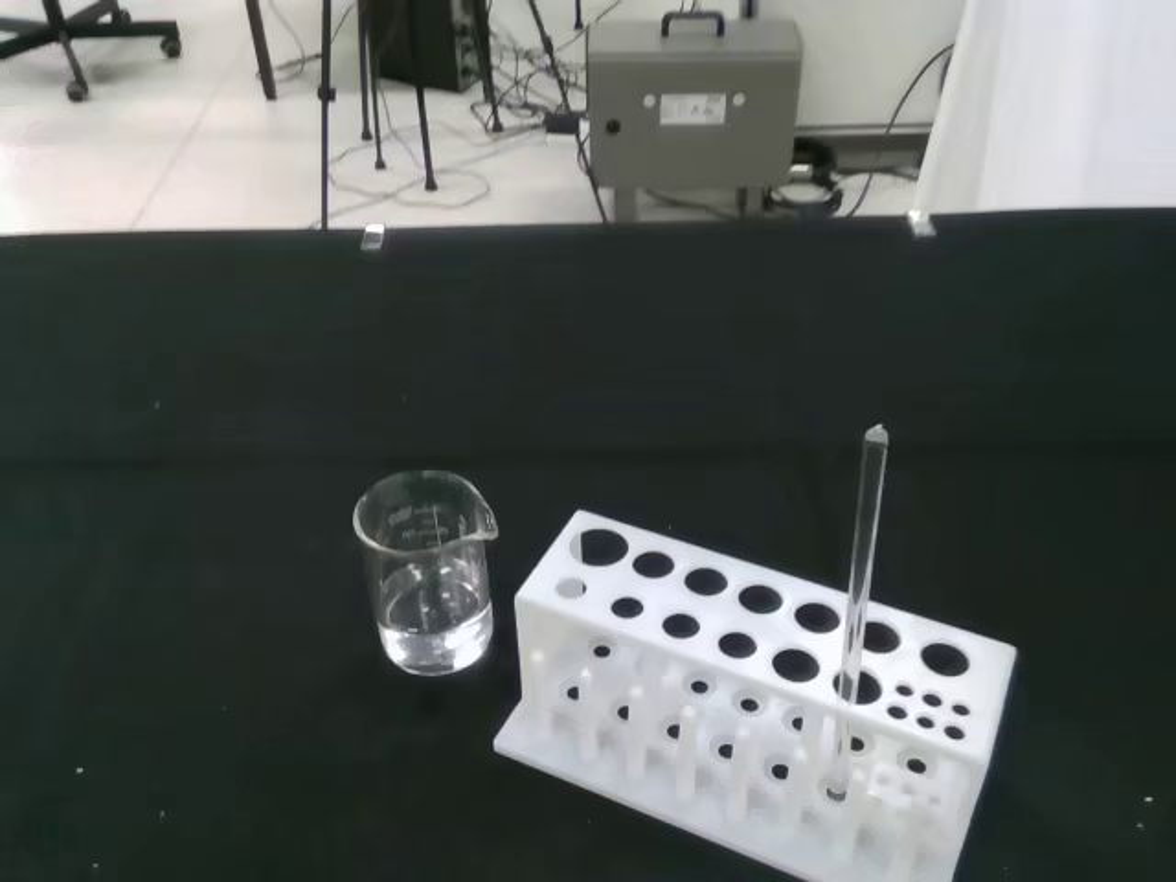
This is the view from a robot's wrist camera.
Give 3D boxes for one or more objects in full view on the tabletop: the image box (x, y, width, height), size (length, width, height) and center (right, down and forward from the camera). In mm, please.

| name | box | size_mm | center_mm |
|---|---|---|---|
| glass beaker | [353, 470, 145, 206] | [68, 68, 97] | [-86, 73, 619] |

